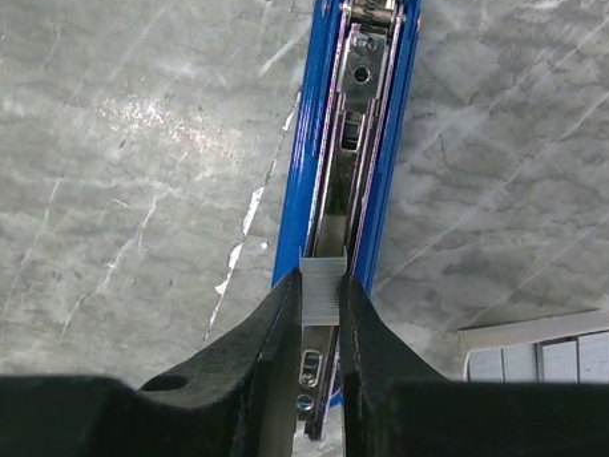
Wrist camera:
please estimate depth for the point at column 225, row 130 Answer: 6.9 inches
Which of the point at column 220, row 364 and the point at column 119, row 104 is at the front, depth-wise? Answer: the point at column 220, row 364
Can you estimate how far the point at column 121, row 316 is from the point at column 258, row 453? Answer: 5.8 inches
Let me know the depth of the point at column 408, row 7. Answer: 5.3 inches
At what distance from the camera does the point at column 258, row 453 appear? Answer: 2.8 inches
